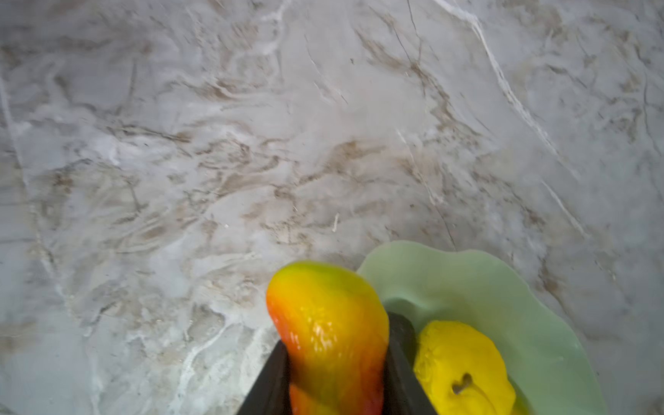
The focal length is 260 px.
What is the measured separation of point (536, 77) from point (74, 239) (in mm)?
523

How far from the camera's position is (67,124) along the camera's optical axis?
28.8cm

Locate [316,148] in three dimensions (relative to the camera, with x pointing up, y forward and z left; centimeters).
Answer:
(6.0, 27.8, 1.6)

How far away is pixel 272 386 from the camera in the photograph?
0.234 ft

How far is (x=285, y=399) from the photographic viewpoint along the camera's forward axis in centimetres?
8.3

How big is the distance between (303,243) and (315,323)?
177 mm

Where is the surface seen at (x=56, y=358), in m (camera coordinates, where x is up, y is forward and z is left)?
(-0.128, 0.239, 0.251)

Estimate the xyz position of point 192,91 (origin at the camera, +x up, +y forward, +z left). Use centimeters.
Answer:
(12.4, 29.5, 15.9)

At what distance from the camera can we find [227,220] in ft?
0.863

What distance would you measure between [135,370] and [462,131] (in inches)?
15.30

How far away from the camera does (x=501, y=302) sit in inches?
7.50

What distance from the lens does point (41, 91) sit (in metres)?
0.298

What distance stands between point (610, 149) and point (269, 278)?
0.382 m

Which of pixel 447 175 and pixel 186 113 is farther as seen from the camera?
pixel 186 113

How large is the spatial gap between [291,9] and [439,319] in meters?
0.361

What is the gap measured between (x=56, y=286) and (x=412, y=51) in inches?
17.24

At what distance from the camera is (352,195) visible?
266mm

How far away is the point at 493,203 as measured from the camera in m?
0.262

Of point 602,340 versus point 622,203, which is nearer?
point 602,340

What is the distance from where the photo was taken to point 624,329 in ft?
0.769

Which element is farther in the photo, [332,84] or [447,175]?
[332,84]
